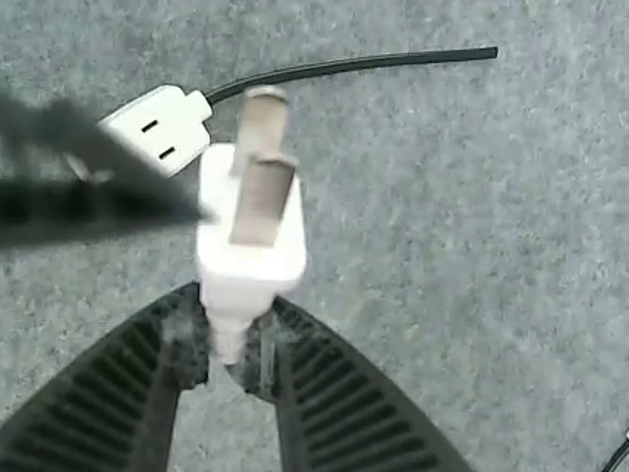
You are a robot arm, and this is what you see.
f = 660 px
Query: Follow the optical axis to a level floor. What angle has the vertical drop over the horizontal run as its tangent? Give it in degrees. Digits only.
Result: 68
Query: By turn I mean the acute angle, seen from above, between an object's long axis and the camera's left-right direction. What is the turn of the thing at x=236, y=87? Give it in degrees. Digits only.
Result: 8
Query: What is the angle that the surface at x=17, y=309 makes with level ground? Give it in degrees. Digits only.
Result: 0
